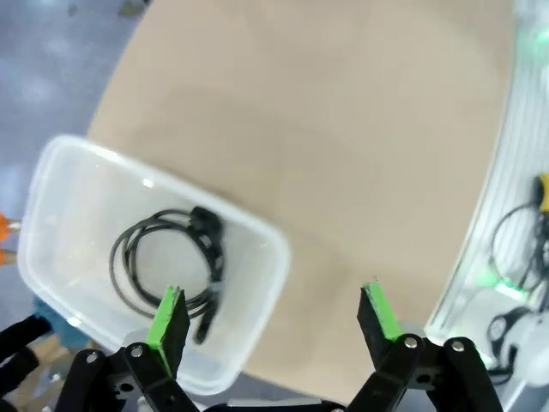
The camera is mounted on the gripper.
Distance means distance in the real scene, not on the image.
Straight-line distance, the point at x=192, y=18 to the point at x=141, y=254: 36.4 centimetres.
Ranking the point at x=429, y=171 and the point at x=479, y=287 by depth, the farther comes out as the point at x=479, y=287.
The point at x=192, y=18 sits 40.1 centimetres from the camera.
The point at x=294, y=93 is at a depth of 40.3 centimetres.
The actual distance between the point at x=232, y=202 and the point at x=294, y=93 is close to 17.2 centimetres.
